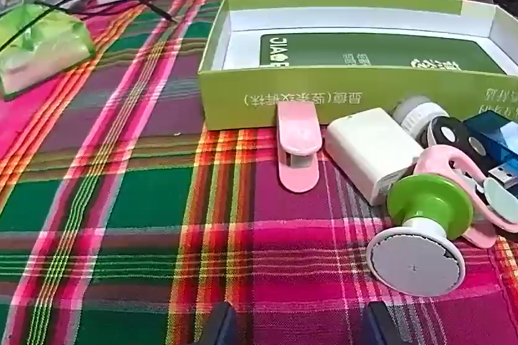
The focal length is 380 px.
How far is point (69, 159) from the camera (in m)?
0.188
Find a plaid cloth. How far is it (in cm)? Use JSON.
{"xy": [78, 222], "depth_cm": 15.7}
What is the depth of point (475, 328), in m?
0.121
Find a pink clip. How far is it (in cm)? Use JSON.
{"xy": [299, 132], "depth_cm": 15.8}
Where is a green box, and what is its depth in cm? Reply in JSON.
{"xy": [243, 85], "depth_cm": 17.6}
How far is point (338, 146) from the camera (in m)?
0.165
